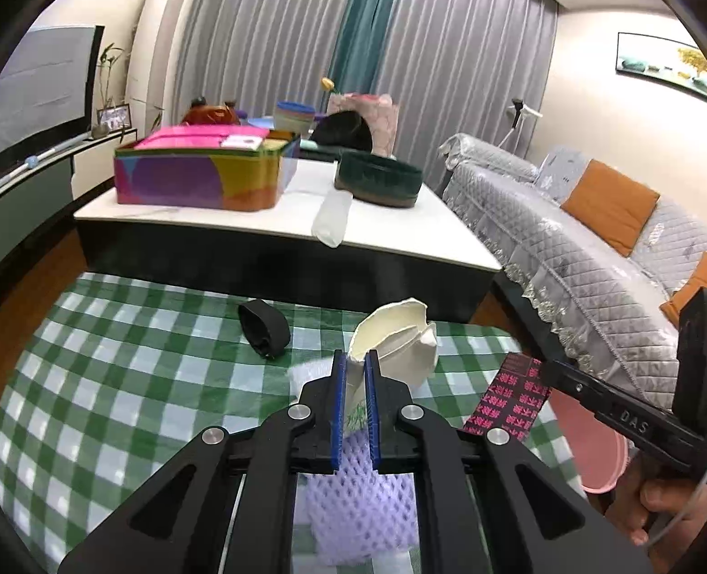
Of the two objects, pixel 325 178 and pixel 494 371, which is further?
pixel 325 178

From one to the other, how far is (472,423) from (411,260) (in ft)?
0.612

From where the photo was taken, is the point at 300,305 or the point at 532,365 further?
the point at 300,305

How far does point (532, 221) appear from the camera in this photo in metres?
0.865

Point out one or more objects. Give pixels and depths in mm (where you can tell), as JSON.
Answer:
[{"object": "grey sofa", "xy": [582, 229]}, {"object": "green checked cloth", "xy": [130, 378], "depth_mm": 200}, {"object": "low white table", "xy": [402, 238], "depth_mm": 331}, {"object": "crushed white paper cup", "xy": [397, 342]}, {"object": "purple foam net", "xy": [356, 505]}, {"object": "plastic sleeve", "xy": [332, 215], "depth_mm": 321}]

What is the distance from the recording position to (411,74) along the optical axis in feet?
5.228

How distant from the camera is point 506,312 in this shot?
1016 millimetres

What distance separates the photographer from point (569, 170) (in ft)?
4.169

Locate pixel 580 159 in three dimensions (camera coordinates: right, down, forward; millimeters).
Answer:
(1432, -812, 1185)

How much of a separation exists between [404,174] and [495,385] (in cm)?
32.5

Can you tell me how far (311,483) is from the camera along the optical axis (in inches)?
7.01

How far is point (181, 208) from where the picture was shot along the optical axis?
0.285 meters

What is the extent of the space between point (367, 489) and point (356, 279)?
22.2 centimetres

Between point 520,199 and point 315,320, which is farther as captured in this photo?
point 520,199

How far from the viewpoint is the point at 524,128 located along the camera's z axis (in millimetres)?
1747

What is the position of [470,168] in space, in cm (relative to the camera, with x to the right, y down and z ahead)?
(65.2, -66.7, 136.5)

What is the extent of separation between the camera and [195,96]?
1.494m

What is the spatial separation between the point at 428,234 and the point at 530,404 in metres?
0.253
